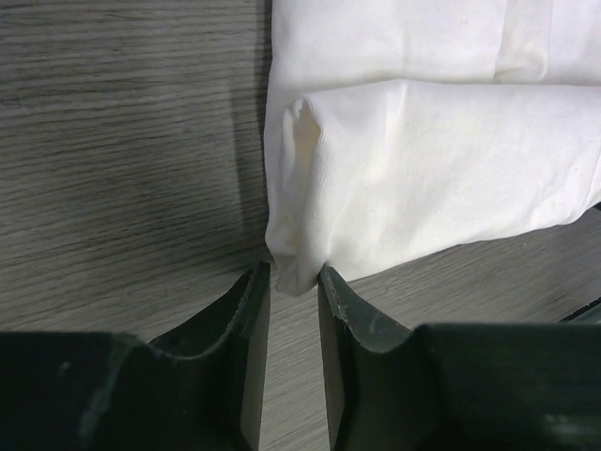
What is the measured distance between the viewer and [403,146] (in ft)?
0.487

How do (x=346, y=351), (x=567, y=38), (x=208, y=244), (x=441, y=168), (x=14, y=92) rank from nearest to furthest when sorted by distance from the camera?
(x=346, y=351) < (x=14, y=92) < (x=208, y=244) < (x=441, y=168) < (x=567, y=38)

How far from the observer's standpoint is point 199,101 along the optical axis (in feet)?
0.387

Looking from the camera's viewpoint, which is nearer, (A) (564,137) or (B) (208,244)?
(B) (208,244)

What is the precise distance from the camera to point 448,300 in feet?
0.760

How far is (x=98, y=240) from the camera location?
0.391 ft

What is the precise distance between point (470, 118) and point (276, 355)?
0.462 feet

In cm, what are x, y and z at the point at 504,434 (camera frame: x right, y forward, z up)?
(1.6, 2.9, -1.7)

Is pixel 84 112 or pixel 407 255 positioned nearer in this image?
pixel 84 112

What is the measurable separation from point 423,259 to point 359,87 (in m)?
0.106

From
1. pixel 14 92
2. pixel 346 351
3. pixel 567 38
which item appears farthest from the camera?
pixel 567 38

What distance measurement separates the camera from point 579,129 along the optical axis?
19.6cm

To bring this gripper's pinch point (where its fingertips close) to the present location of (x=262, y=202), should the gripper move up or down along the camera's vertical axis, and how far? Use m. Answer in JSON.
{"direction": "up", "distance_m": 0.028}

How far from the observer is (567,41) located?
188 mm

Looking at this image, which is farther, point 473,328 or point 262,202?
point 262,202

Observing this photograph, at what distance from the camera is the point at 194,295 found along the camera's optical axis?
0.473ft

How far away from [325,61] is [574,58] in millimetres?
156

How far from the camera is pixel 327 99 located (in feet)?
0.429

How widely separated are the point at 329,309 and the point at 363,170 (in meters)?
0.063

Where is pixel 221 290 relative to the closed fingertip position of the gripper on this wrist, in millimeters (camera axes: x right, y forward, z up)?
(-29, 0, -7)

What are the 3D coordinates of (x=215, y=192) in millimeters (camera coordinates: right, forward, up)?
(-31, 132, 13)

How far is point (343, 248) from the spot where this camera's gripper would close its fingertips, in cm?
2.3

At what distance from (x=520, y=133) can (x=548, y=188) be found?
0.142 feet

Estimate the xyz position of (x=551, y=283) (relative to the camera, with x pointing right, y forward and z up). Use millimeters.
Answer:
(203, 296, -45)

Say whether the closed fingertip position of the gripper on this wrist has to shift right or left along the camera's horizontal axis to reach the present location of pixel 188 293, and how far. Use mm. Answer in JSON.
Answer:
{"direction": "left", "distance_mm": 40}

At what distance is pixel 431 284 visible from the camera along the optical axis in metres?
0.217

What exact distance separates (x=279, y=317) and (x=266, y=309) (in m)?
0.037
